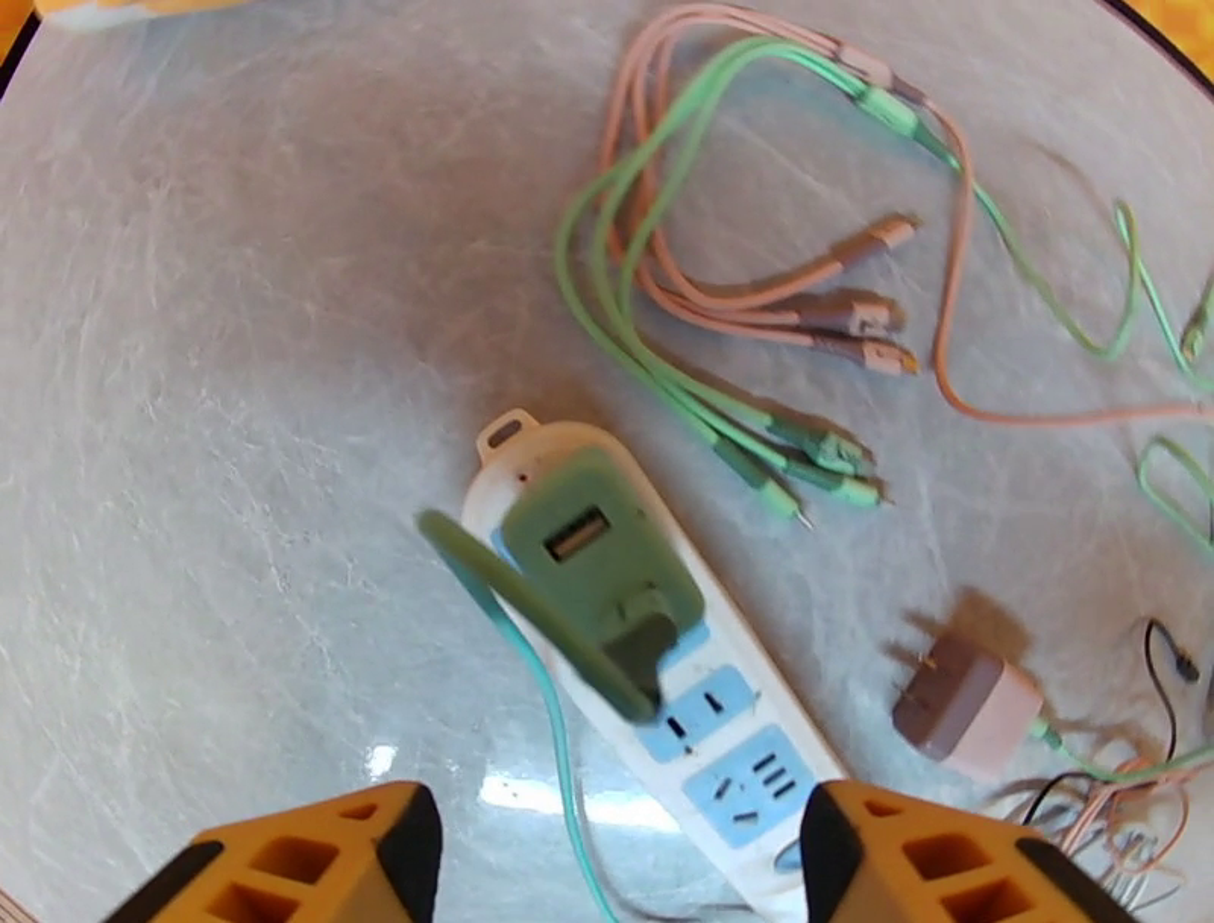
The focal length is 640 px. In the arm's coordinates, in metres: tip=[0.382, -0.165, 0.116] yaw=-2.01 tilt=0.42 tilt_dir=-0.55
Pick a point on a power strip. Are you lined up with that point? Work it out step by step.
Power strip: pixel (730, 758)
Where the gripper would land: (598, 622)
Gap right in the image ≈ 0.037 m
Gap up in the image ≈ -0.034 m
Image right, in the arm's axes = (cos(yaw), sin(yaw)) = (cos(-2.01), sin(-2.01)) = (-0.425, -0.905)
Image up, in the arm's axes = (-sin(yaw), cos(yaw)) = (0.905, -0.425)
Move = gap right * image right + gap up * image up = 0.037 * (-0.425, -0.905) + (-0.034) * (0.905, -0.425) = (-0.046, -0.019) m
New position = tip + move = (0.382, -0.165) + (-0.046, -0.019) = (0.336, -0.184) m
Distance to move = sqrt((-0.046)^2 + (-0.019)^2) = 0.050 m
Lined up (within 0.02 m)? 0.050 >= 0.02, so no
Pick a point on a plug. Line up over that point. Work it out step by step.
Plug: pixel (967, 709)
Where the gripper would land: (598, 622)
Gap right in the image ≈ 0.120 m
Gap up in the image ≈ -0.029 m
Image right, in the arm's axes = (cos(yaw), sin(yaw)) = (cos(-2.01), sin(-2.01)) = (-0.425, -0.905)
Image up, in the arm's axes = (-sin(yaw), cos(yaw)) = (0.905, -0.425)
Move = gap right * image right + gap up * image up = 0.120 * (-0.425, -0.905) + (-0.029) * (0.905, -0.425) = (-0.077, -0.096) m
New position = tip + move = (0.382, -0.165) + (-0.077, -0.096) = (0.305, -0.261) m
Distance to move = sqrt((-0.077)^2 + (-0.096)^2) = 0.123 m
Lined up to begin with (within 0.02 m)? 0.123 >= 0.02, so no
